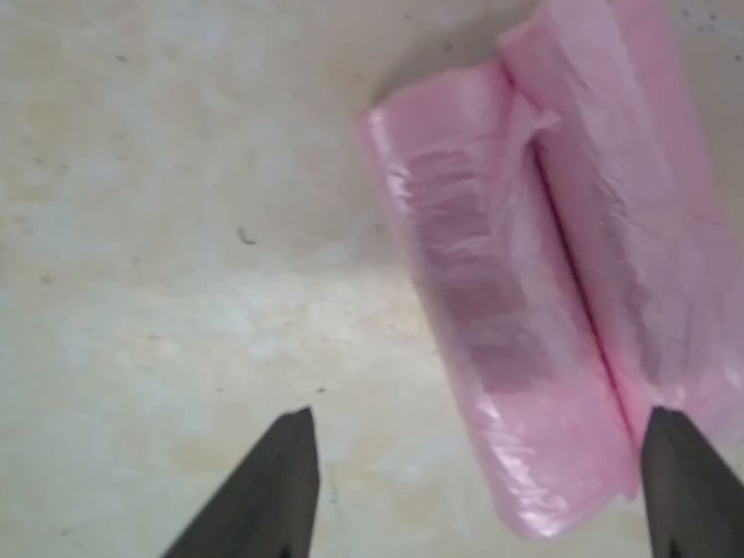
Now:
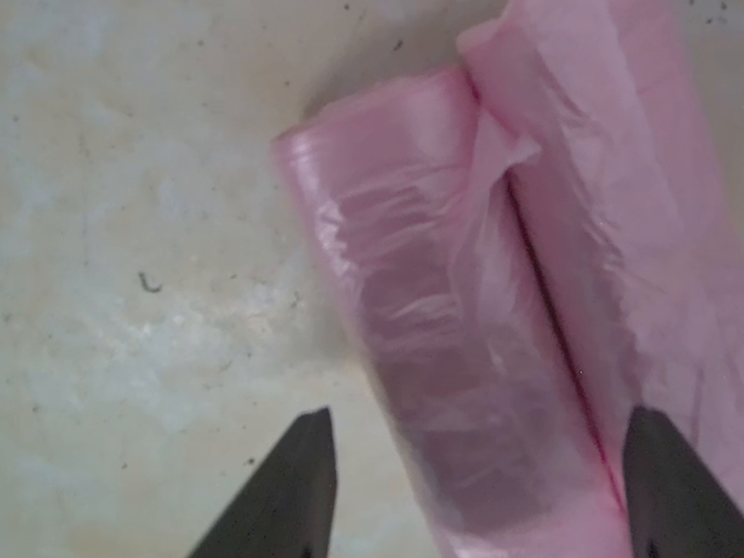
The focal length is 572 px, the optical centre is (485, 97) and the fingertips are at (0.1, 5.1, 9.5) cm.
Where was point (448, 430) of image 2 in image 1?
[486, 345]
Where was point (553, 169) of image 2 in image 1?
[571, 135]
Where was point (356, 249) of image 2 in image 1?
[418, 197]
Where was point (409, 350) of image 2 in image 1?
[457, 280]
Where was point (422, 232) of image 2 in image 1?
[468, 186]
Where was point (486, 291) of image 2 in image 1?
[518, 234]
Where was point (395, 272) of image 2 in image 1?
[447, 217]
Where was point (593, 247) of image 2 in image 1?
[601, 198]
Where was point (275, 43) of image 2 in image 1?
[351, 45]
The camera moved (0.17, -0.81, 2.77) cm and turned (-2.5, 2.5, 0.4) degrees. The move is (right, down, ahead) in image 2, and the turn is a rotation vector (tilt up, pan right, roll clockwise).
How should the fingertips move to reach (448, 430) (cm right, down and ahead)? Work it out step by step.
In image 1: (486, 345)
Lens distortion: small
Corrected for the turn = (486, 345) rotated by (2.5, -2.5, -0.4) degrees = (463, 316)
Parallax in y = 316 - 430 = -114 px
Pixels from centre = 316 - 97 = 219 px
Depth = (focal length · move down - pixels from centre · move ahead) / parallax = (572 · (-0.81) - 219 · 2.77) / (-114) = (-463.32 - 606.63) / (-114) = -1069.95 / (-114) = 9.4 cm
Right of the camera ≈ -0.6 cm
Down from the camera ≈ 5.1 cm
Offset = (right, down, depth) - fingertips = (-0.6, 5.1, 9.4) - (0.1, 5.1, 9.5) = (-0.7, 0.0, -0.1) cm
Between the fingers? yes
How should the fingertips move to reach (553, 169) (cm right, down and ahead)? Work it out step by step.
In image 1: (571, 135)
Lens distortion: small
Corrected for the turn = (571, 135) rotated by (2.5, -2.5, -0.4) degrees = (546, 109)
Parallax in y = 109 - 169 = -60 px
Pixels from centre = 109 - 97 = 12 px
Depth = (focal length · move down - pixels from centre · move ahead) / parallax = (572 · (-0.81) - 12 · 2.77) / (-60) = (-463.32 - 33.24) / (-60) = -496.56 / (-60) = 8.3 cm
Right of the camera = (x - centre x) · depth / focal length = (553 - 485) · 8.3 / 572 = 1.0 cm
Down from the camera = (y - centre y) · depth / focal length = (169 - 97) · 8.3 / 572 = 1.0 cm
Offset = (right, down, depth) - fingertips = (1.0, 1.0, 8.3) - (0.1, 5.1, 9.5) = (0.9, -4.1, -1.2) cm
Between the fingers? no
